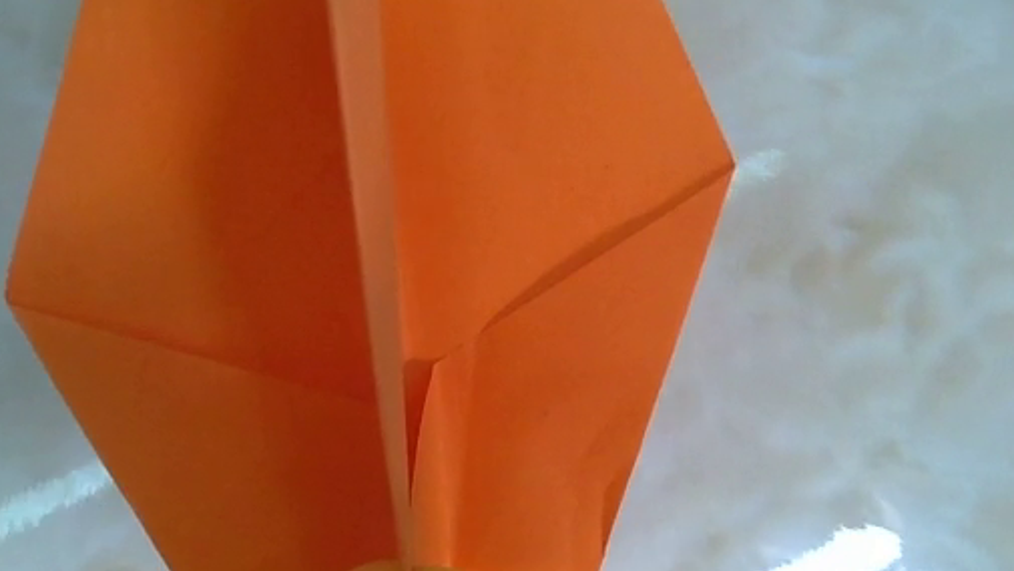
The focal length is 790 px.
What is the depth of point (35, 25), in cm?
13.6
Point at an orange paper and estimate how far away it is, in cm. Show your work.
Pixel: (384, 167)
Opposite edges: (23, 226), (713, 226)
Apparent span = 713 - 23 = 690 px
True span ~ 12.3 cm
Depth = focal length * true span / apparent span = 790 * 12.3 / 690 = 14.1 cm
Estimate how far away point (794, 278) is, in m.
0.146
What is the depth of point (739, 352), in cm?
14.6
